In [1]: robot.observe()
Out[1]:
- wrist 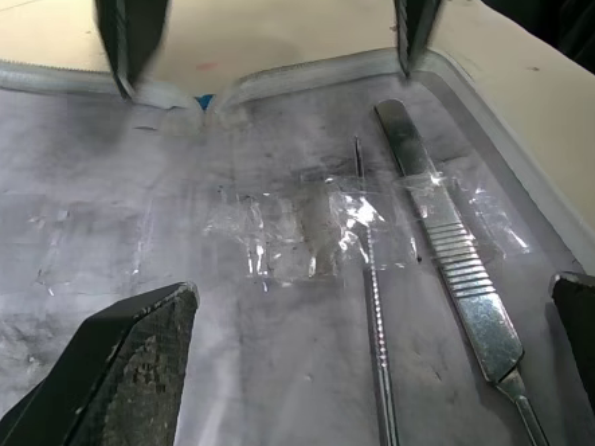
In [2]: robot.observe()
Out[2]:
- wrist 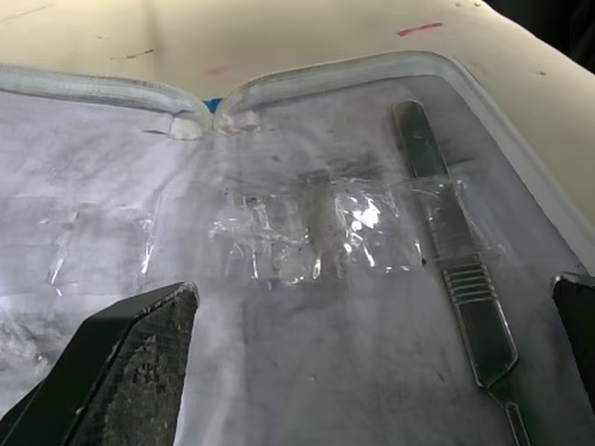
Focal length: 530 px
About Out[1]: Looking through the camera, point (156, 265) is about 11.9 cm away.
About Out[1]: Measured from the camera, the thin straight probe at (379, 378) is 9.4 cm away.
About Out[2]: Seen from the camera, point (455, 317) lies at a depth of 9.9 cm.
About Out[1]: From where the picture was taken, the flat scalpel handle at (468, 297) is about 10.1 cm away.
